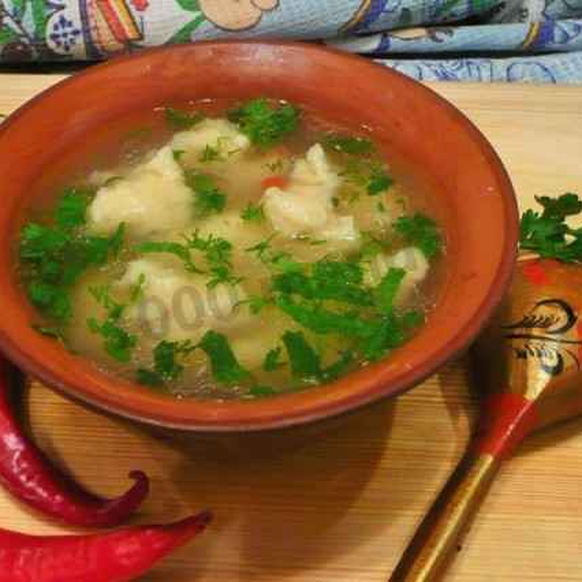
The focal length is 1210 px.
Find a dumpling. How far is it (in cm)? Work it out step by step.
Position in the image: (181, 302)
Edges: (122, 282), (250, 319)
Size in the image = sqrt((250 - 122)**2 + (319 - 282)**2) = 133 px
True size ~ 4.2 cm
Depth = focal length * true size / size in the image = 1210 * 4.2 / 133 = 38.2 cm
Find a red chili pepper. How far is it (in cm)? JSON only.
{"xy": [23, 451], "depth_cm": 38.5}
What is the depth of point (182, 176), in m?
0.422
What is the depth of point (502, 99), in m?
0.533
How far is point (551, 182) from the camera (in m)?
0.493
